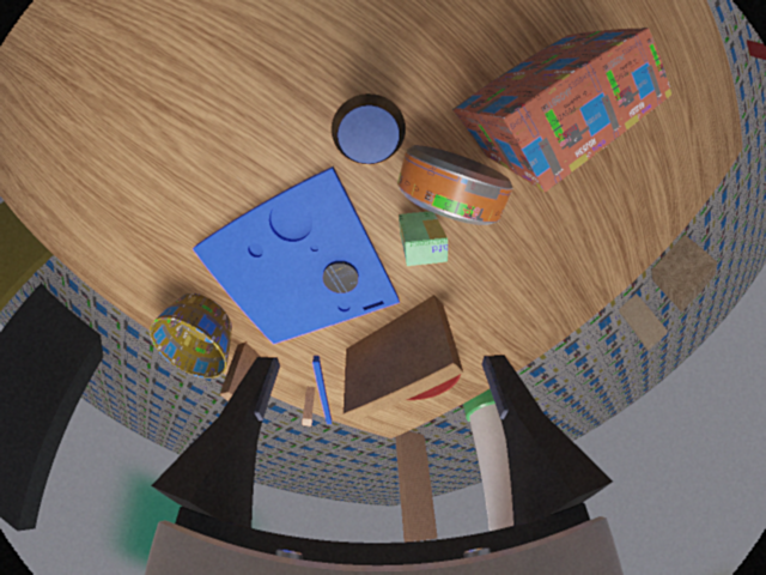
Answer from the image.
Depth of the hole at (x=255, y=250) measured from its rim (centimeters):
0.6
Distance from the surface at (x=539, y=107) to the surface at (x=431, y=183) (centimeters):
8.3
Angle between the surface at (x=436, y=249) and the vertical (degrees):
90
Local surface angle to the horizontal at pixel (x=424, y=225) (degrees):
90
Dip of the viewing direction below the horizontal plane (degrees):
52
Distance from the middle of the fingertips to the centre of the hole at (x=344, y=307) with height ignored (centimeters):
13.4
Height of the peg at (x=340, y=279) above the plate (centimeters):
0.7
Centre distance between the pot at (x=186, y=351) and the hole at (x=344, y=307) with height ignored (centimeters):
20.4
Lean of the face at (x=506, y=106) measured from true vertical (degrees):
0
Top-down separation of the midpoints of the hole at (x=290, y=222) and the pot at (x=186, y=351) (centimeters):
20.8
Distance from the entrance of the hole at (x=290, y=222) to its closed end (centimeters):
0.7
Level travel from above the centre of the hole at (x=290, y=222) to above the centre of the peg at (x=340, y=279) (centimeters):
7.6
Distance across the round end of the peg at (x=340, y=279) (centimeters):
3.7
